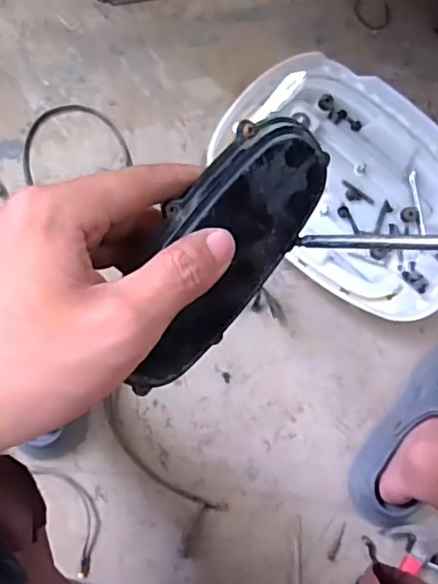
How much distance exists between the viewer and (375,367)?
73.0 centimetres

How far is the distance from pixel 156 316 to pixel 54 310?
0.033m

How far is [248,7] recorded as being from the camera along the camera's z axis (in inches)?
31.49

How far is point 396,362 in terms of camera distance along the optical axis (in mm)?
736

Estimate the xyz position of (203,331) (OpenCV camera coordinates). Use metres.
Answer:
(-0.007, 0.017, 0.244)

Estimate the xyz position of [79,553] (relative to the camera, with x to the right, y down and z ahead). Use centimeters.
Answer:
(-16.0, 30.0, 64.2)

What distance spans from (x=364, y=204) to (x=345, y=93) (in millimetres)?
149

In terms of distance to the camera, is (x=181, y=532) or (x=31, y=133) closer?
(x=181, y=532)

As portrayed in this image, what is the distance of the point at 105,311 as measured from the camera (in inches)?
7.30

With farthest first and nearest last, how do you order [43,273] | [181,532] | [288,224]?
[181,532] > [288,224] > [43,273]

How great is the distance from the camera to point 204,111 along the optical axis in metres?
0.765

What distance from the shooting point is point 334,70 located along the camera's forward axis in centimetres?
77.2

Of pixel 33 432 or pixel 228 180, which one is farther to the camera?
pixel 228 180

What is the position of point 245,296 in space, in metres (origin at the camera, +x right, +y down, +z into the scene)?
(0.011, 0.002, 0.248)

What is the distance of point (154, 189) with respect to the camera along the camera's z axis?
21.8 cm

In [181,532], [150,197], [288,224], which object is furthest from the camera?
[181,532]

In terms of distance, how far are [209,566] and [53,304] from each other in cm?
57.3

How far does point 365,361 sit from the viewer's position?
73.0 centimetres

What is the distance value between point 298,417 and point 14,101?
53.3 cm

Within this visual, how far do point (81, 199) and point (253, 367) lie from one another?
0.534m

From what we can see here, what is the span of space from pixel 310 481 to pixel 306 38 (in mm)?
587

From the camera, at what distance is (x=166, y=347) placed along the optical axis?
0.776ft

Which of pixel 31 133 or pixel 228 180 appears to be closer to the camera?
pixel 228 180
